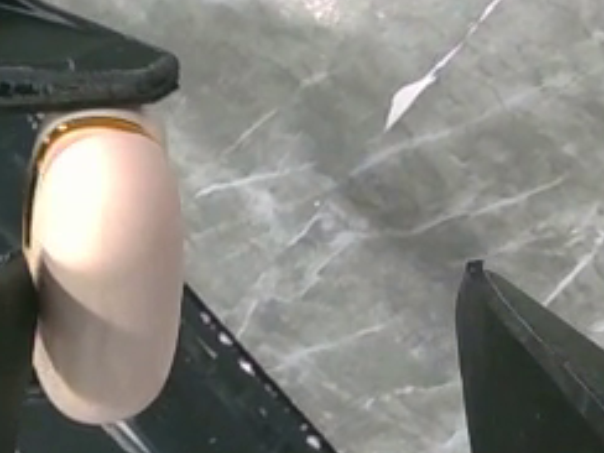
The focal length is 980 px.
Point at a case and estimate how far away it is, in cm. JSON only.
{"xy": [102, 261], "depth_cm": 14.7}
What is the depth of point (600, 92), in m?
0.308
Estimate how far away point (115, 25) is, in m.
0.390
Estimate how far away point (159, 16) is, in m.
0.380
